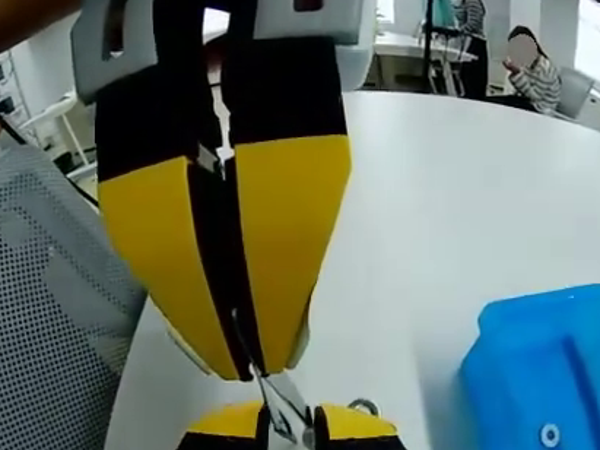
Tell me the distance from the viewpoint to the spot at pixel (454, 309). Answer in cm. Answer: 19.0
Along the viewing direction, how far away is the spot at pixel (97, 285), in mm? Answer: 199
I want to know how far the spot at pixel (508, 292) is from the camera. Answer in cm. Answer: 19.5
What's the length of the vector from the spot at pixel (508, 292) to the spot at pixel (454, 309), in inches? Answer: 2.1
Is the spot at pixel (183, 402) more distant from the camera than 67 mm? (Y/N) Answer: Y
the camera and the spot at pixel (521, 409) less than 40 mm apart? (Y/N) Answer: N
